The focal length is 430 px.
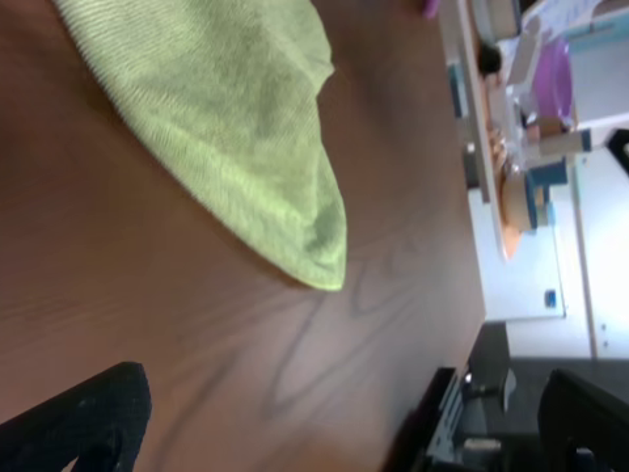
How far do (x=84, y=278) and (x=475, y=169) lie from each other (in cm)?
106.7

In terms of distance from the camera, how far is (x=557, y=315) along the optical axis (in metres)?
3.13

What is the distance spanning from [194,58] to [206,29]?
0.077ft

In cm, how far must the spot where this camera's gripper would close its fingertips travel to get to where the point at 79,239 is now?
14.2

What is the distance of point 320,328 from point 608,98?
3.17 meters

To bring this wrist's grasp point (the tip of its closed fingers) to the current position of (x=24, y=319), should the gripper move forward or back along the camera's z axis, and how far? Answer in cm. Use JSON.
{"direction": "forward", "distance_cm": 7.0}

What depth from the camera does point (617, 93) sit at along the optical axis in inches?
103.56

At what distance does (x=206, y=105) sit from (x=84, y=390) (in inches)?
8.00

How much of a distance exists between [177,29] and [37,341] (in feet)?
0.56

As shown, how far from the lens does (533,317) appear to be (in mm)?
3213

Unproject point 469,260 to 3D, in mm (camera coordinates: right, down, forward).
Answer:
(311, 49, 834)

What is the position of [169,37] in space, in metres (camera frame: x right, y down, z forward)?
(-0.077, -0.106, 0.230)

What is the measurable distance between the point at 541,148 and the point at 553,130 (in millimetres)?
81

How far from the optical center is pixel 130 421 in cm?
9.1

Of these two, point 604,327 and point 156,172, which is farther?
point 604,327

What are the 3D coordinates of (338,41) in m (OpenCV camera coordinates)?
(0.025, -0.193, 0.421)

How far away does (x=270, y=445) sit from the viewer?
0.902 ft

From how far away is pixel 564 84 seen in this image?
1.58 meters

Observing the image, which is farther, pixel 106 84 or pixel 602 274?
pixel 602 274

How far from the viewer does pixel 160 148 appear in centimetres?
22.3

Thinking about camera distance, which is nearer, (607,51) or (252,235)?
(252,235)

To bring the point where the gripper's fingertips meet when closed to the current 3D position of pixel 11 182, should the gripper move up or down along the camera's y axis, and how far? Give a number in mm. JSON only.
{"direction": "up", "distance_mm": 54}

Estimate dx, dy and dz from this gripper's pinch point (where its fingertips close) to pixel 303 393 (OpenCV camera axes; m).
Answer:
(-0.013, 0.081, 0.215)

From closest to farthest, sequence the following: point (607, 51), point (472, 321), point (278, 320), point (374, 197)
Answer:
point (278, 320)
point (374, 197)
point (472, 321)
point (607, 51)

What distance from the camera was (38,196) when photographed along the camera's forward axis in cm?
17.3

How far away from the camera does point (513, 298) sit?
10.720 ft

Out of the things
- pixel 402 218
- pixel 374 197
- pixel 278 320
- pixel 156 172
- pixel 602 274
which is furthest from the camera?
pixel 602 274
